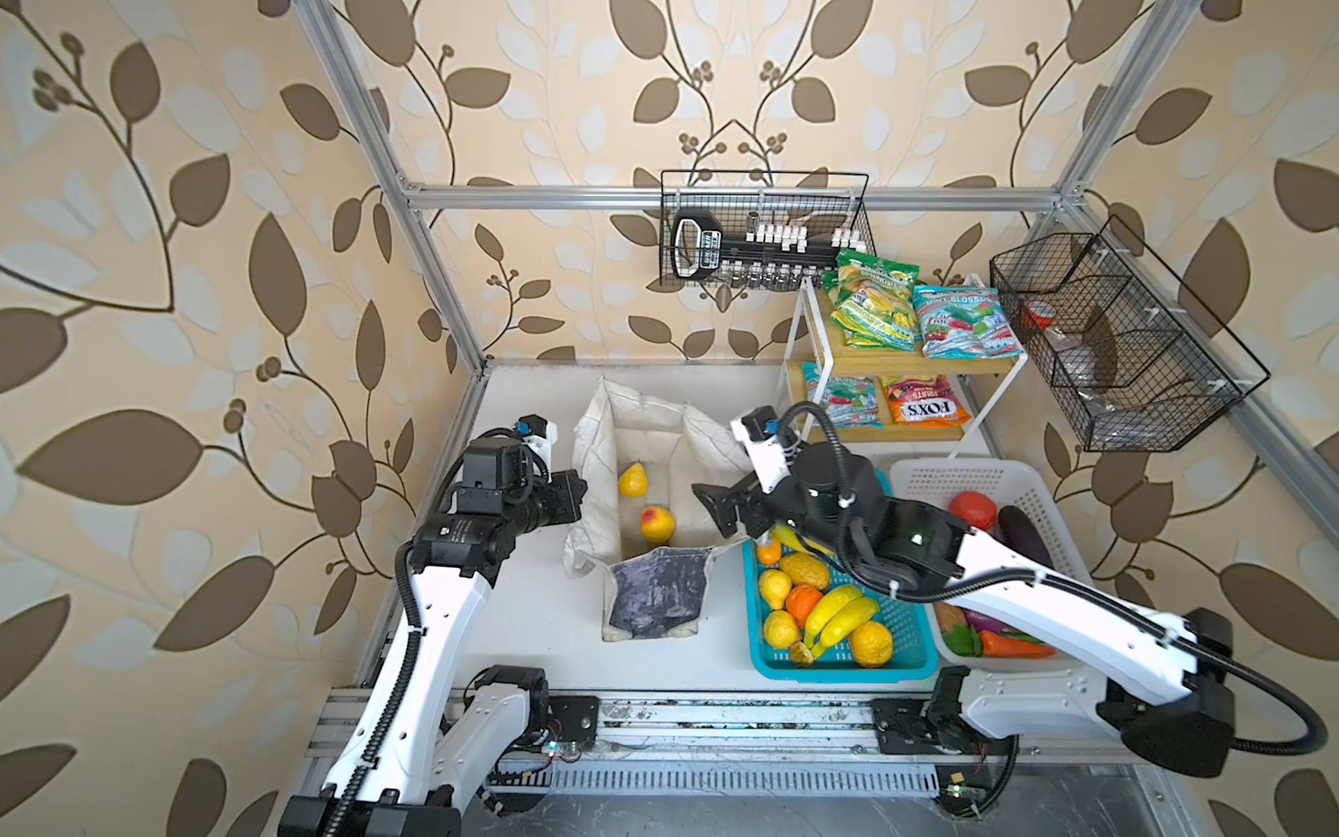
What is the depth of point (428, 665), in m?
0.433
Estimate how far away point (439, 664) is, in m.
0.436
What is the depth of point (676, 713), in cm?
76.7
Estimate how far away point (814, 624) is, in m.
0.773
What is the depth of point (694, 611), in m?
0.760
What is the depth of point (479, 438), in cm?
58.5
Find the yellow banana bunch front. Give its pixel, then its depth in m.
(839, 612), 0.788 m
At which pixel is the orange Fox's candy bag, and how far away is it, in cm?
(920, 402), 91.2 cm
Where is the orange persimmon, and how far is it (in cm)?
(802, 600), 81.4 cm
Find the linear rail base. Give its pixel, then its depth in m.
(589, 732), 0.747 m
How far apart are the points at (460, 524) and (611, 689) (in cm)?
43.4
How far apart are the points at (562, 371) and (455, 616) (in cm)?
81.9
